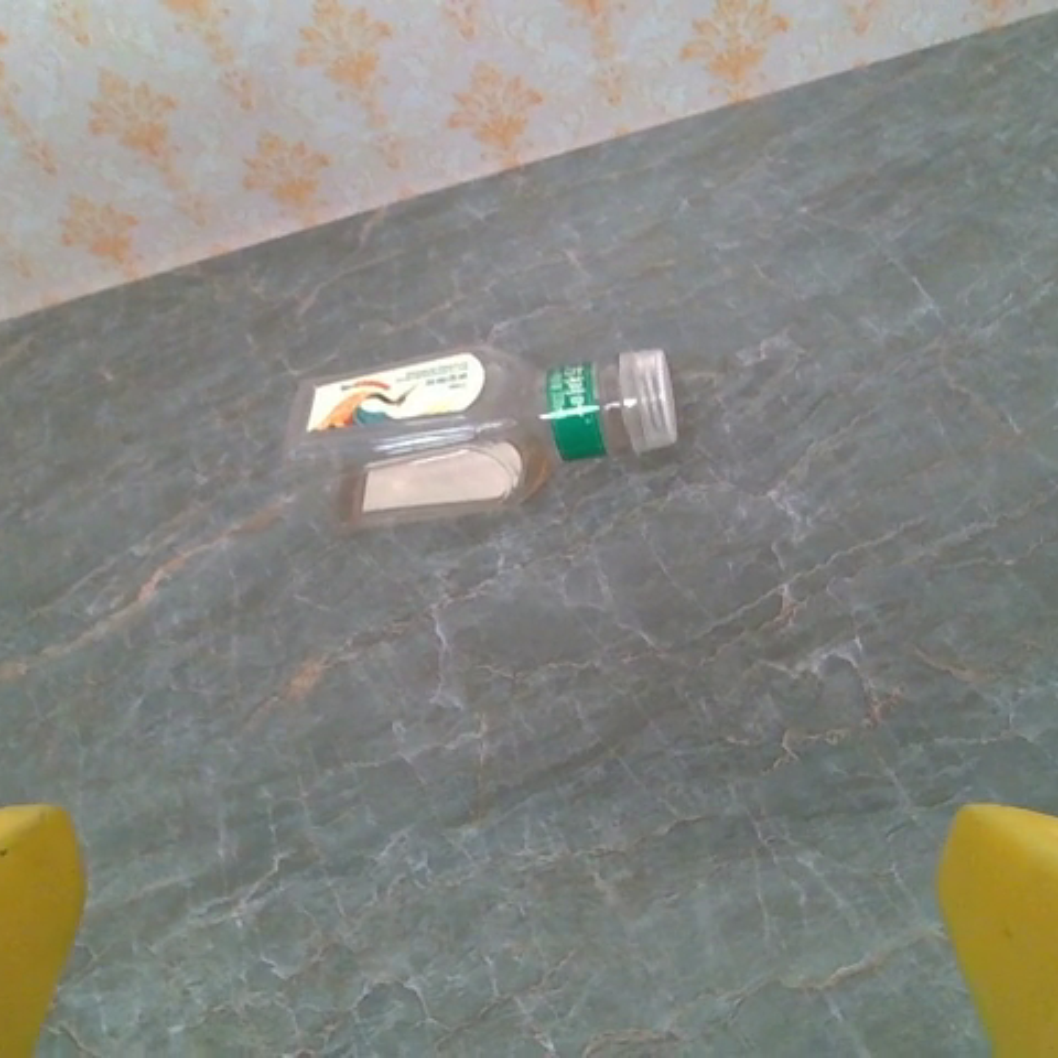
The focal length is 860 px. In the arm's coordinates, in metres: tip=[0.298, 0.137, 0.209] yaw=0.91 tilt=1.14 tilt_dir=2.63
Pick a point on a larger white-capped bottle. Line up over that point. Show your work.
Larger white-capped bottle: pixel (461, 430)
Where the gripper would land: (731, 1054)
Error right in the picture ≈ -0.065 m
Error up in the picture ≈ 0.211 m
Picture right, in the arm's axes = (cos(yaw), sin(yaw)) = (cos(0.91), sin(0.91)) = (0.614, 0.790)
Picture up, in the arm's axes = (-sin(yaw), cos(yaw)) = (-0.790, 0.614)
Move = error right × picture right + error up × picture up = -0.065 × (0.614, 0.790) + 0.211 × (-0.790, 0.614) = (-0.207, 0.078) m
Target = tip + move = (0.298, 0.137) + (-0.207, 0.078) = (0.091, 0.215) m
Length of the move = √((-0.207)² + 0.078²) = 0.221 m
Lined up before moving (within 0.02 m)? 0.221 ≥ 0.02, so no
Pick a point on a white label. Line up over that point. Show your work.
White label: pixel (437, 386)
Where the gripper would land: (731, 1054)
Error right in the picture ≈ -0.073 m
Error up in the picture ≈ 0.231 m
Picture right, in the arm's axes = (cos(yaw), sin(yaw)) = (cos(0.91), sin(0.91)) = (0.614, 0.790)
Picture up, in the arm's axes = (-sin(yaw), cos(yaw)) = (-0.790, 0.614)
Move = error right × picture right + error up × picture up = -0.073 × (0.614, 0.790) + 0.231 × (-0.790, 0.614) = (-0.227, 0.084) m
Target = tip + move = (0.298, 0.137) + (-0.227, 0.084) = (0.071, 0.221) m
Length of the move = √((-0.227)² + 0.084²) = 0.242 m
Lined up before moving (within 0.02 m)? 0.242 ≥ 0.02, so no
